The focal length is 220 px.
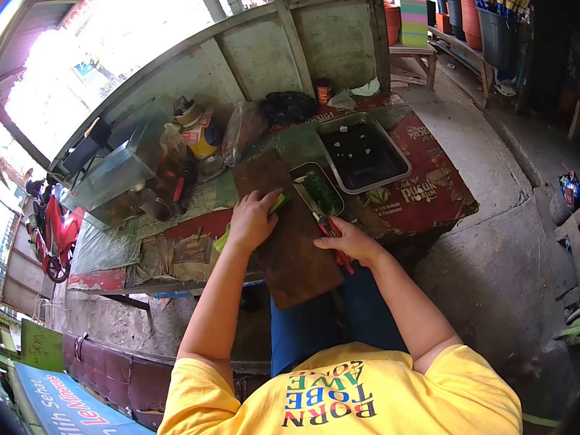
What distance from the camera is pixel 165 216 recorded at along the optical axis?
71.2cm

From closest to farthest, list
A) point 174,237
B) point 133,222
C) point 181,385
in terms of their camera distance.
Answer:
1. point 181,385
2. point 174,237
3. point 133,222

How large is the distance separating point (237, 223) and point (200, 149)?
1.593ft

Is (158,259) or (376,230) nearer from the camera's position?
(376,230)

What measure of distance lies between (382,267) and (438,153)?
0.437 m

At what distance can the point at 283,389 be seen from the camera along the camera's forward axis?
25.1 centimetres

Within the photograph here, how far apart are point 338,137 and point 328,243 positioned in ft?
1.350

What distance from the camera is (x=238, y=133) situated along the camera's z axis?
2.328 ft

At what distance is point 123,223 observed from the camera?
2.590 ft

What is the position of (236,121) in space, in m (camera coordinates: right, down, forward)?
(-0.187, -0.333, 0.710)

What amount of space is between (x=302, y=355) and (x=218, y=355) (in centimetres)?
24.9

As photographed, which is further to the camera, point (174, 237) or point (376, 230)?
point (174, 237)

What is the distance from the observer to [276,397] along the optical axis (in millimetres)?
234

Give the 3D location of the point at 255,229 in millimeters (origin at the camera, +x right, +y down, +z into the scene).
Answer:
(-68, 23, 434)

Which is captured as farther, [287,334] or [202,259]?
[202,259]

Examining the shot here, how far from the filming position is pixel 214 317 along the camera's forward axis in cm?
34.5

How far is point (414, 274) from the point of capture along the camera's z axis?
0.974 metres

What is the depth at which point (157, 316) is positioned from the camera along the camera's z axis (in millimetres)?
1288

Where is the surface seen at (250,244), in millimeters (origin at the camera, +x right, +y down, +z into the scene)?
(-77, 52, 426)

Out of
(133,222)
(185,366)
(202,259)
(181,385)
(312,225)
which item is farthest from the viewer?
(133,222)

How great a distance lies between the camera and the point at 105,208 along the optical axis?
803 mm

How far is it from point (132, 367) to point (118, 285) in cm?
49.2

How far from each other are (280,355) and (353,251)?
33.7 cm
